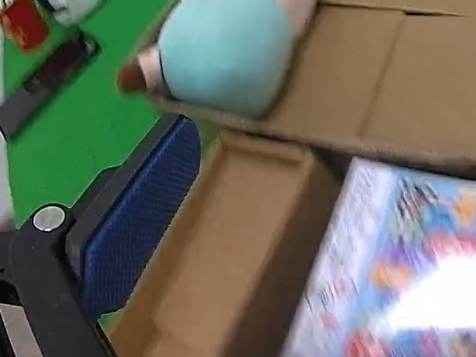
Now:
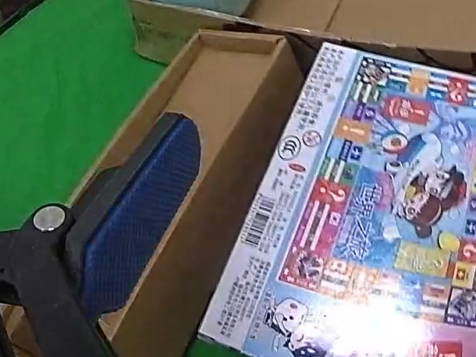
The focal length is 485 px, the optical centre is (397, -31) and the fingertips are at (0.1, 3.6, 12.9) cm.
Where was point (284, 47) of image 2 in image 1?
[312, 158]
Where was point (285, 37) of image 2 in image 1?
[310, 151]
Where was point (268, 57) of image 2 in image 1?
[298, 169]
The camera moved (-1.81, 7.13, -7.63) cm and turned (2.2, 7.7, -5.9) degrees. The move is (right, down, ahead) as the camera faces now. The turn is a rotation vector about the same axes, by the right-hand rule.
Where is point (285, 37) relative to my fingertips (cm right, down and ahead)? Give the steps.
In image 1: (310, 151)
Lens distortion: large, but it mostly cancels out here
Corrected for the turn = (310, 151) rotated by (-2.2, -7.7, 5.9) degrees = (218, 166)
Disparity in y = 166 - 37 = 129 px
Pixels from centre = 166 - (-31) = 197 px
Depth = (focal length * move down - pixels from centre * move ahead) / disparity = (485 * 7.13 - 197 * (-7.63)) / 129 = (3458.05 - (-1503.11)) / 129 = 4961.16 / 129 = 38.5 cm
Right of the camera: about -9.1 cm
Down from the camera: about 5.5 cm
Offset = (right, down, depth) - fingertips = (-9.1, 5.5, 38.5) - (0.1, 3.6, 12.9) = (-9.2, 1.9, 25.6) cm
If I closed now, would that point be between the fingertips? no
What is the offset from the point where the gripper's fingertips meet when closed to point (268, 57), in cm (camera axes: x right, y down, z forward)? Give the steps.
In image 1: (298, 169)
Lens distortion: too large to triangulate
Depth by eye: about 37.1 cm
Right of the camera: about -10.2 cm
Down from the camera: about 6.9 cm
Offset = (right, down, depth) - fingertips = (-10.2, 6.9, 37.1) - (0.1, 3.6, 12.9) = (-10.3, 3.3, 24.2) cm
If I closed now, would that point be between the fingertips? no
